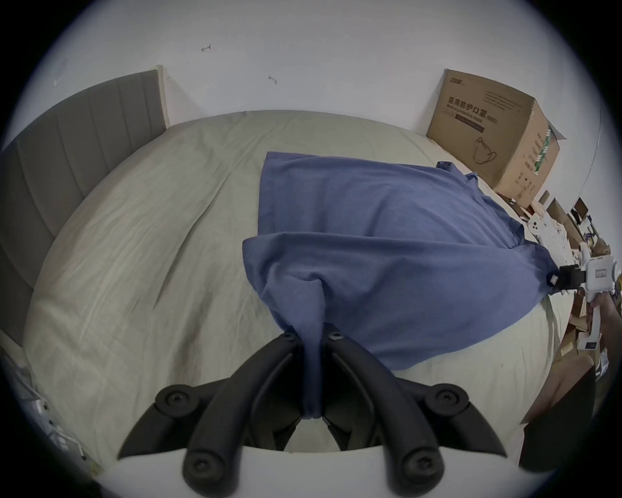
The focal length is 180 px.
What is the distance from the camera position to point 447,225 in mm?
226

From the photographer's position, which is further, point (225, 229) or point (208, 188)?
point (208, 188)

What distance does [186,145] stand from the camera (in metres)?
0.393

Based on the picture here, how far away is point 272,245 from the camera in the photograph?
0.551ft

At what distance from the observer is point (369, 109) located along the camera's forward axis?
77.0cm

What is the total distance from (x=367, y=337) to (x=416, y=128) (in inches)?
48.37

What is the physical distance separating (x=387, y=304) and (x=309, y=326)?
0.287 ft

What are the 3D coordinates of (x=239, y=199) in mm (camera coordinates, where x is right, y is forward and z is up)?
(-98, 234, 68)

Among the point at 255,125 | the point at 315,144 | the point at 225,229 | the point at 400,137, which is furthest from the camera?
the point at 400,137

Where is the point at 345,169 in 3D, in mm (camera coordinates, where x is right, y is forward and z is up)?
(62, 312, 146)

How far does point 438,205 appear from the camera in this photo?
0.263m

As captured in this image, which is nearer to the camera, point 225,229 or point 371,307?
point 371,307

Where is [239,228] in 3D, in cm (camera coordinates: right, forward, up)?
(-8.2, 20.2, 2.5)

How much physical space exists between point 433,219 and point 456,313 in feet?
0.480

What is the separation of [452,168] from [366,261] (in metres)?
0.434

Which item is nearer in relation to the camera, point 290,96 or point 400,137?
point 400,137

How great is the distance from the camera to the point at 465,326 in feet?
0.459

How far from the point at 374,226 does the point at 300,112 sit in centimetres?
78.2

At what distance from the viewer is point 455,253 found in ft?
0.609

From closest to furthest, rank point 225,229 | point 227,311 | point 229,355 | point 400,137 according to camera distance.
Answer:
point 229,355 < point 227,311 < point 225,229 < point 400,137

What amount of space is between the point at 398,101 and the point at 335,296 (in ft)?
3.707

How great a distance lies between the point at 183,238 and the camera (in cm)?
18.4

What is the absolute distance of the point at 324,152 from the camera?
1.202ft
